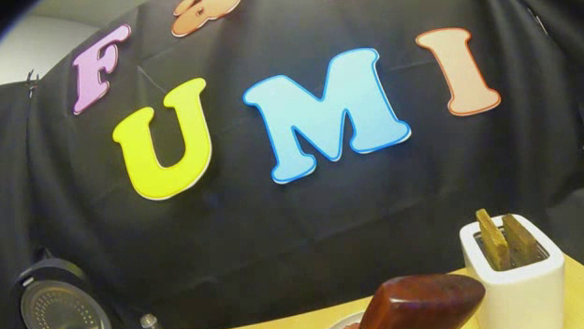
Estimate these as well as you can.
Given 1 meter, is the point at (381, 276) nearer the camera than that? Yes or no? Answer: Yes
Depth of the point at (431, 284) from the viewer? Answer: 0.068 meters
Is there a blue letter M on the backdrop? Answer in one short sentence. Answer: Yes, there is a blue letter M on the backdrop.
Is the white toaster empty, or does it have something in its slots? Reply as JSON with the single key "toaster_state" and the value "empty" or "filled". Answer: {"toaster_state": "filled"}
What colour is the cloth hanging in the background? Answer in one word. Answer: Black
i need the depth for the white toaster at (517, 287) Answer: 0.245 meters
